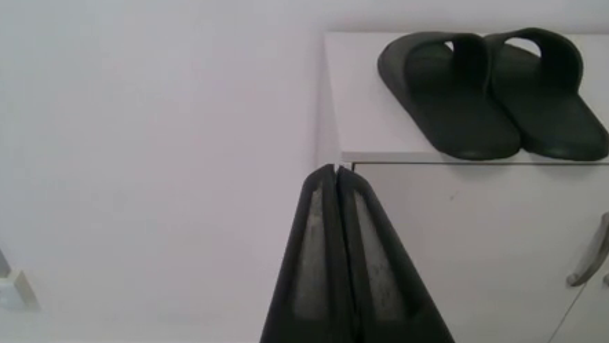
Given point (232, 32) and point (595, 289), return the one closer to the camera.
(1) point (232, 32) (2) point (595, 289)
(2)
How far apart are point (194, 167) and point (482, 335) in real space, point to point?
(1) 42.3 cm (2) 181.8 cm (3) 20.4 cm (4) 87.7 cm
(1)
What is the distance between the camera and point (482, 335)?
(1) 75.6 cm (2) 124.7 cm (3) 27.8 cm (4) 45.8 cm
(4)
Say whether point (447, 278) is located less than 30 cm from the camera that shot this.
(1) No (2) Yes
(1)
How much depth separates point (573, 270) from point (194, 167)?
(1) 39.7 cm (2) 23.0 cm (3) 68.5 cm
(2)
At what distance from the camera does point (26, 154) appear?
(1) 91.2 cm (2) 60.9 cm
(2)
